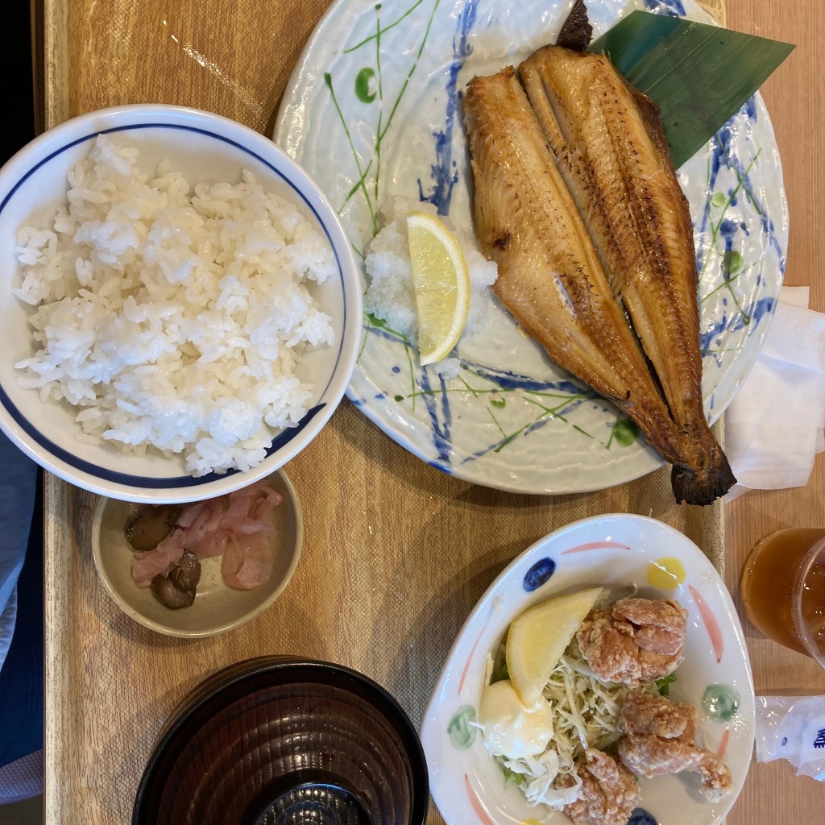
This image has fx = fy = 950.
Is the pickled mushroom seen at 178,582 small enough across to fit a 1.6 inches opening? Write 1 for yes and 0 for no.
=> 1
The pickled mushroom seen at 178,582 and the grilled hokke fillet seen at 634,234: which of them is farther from the lens?
=> grilled hokke fillet
What's the 3D distance the grilled hokke fillet seen at 634,234 to the lemon slice seen at 437,284? [inches] Just the number.
=> 4.8
Before I go further, how long is the grilled hokke fillet seen at 634,234? [inches] Just the number.
=> 10.2
Does the small beige dish seen at 210,586 fit in 2 inches of space side to side? Write 1 for yes and 0 for no.
=> 0
Need the lemon slice seen at 437,284's length. [inches] Just the number.
=> 2.8
Let me know whether the lemon slice seen at 437,284 exceeds 3 inches in width. Write 1 for yes and 0 for no.
=> 0
